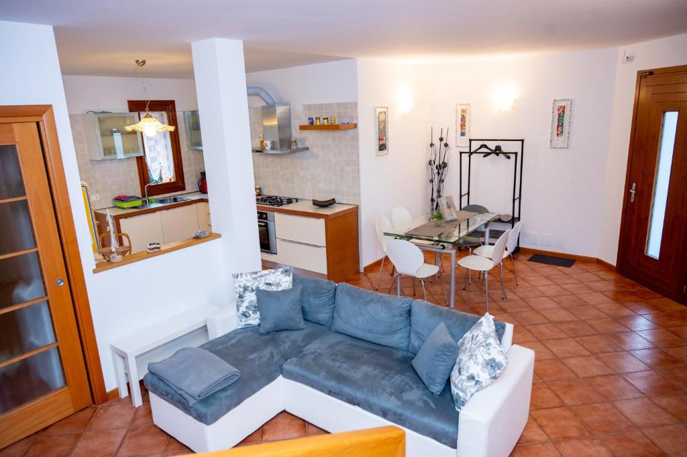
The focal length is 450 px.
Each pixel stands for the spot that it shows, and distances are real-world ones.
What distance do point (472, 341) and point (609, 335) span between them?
2.30 m

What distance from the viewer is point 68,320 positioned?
329 cm

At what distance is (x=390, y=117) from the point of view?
6.15 metres

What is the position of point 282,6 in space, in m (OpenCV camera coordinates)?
(-0.36, -1.32, 2.70)

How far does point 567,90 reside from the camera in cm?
590

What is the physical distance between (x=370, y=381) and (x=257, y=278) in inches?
53.5

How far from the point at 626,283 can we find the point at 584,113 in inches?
86.5

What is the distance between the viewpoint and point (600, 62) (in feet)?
18.4

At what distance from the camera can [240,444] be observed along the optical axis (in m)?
2.99

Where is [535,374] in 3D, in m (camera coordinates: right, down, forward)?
(1.54, 1.17, 3.65)

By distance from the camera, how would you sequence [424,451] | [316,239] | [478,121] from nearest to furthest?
[424,451], [316,239], [478,121]

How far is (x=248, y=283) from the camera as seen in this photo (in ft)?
12.2

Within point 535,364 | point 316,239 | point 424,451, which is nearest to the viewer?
point 424,451

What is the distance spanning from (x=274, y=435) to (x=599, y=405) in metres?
2.29

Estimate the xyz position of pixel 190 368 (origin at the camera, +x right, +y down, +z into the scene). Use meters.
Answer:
(-0.99, 0.91, 2.95)

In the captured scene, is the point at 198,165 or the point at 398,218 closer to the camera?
the point at 398,218

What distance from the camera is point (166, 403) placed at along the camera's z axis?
2.98 meters

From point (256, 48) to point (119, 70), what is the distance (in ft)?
7.46

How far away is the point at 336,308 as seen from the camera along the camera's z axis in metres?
3.61

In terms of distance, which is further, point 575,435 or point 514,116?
point 514,116

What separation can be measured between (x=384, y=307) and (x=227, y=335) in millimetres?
1249

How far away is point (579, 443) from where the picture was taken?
113 inches

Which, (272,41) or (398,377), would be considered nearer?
(398,377)
